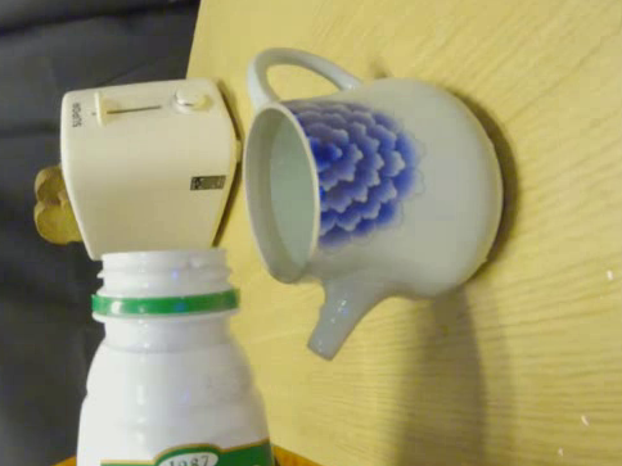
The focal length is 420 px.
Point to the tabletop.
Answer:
[567, 349]

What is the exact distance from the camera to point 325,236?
3.99 inches

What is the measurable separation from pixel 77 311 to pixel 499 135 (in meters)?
0.52

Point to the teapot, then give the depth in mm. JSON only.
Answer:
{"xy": [387, 195], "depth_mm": 103}

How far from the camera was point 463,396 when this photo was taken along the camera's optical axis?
141mm

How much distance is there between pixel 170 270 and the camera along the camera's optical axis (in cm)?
8.9

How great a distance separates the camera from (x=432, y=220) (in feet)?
0.35

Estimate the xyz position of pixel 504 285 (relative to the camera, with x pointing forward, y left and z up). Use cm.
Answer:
(12.7, -6.7, -1.7)

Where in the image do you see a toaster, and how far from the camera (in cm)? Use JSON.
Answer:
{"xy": [145, 163], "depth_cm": 31.4}

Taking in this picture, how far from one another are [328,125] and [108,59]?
512 millimetres

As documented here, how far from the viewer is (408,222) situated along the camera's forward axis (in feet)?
0.35

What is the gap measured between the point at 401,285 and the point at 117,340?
0.263 ft

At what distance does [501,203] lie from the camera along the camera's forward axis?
11.5 centimetres

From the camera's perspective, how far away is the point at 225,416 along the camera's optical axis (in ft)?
0.28

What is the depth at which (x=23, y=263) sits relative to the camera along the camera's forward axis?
453 mm

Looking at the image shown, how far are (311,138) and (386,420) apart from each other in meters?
0.16

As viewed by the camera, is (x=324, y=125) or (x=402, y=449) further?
(x=402, y=449)

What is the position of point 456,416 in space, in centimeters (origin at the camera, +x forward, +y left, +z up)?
(14.2, -6.4, -7.7)

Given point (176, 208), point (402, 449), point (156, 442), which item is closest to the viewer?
point (156, 442)

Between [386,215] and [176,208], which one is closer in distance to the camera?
[386,215]
